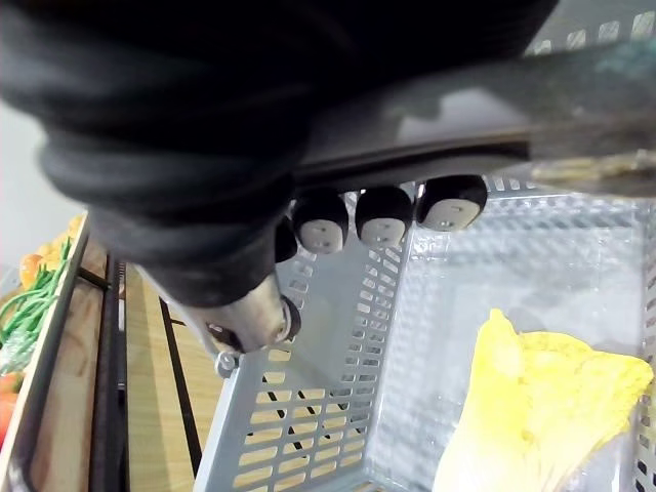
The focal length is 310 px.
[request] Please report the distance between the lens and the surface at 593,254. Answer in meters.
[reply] About 0.25 m.
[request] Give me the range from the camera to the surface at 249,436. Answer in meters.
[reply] About 0.20 m.
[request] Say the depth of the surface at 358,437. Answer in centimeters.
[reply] About 29 cm.
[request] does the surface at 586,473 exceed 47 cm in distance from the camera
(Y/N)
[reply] N.
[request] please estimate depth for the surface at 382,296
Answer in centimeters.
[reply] About 32 cm.
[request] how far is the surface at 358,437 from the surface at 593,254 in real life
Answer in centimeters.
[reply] About 26 cm.
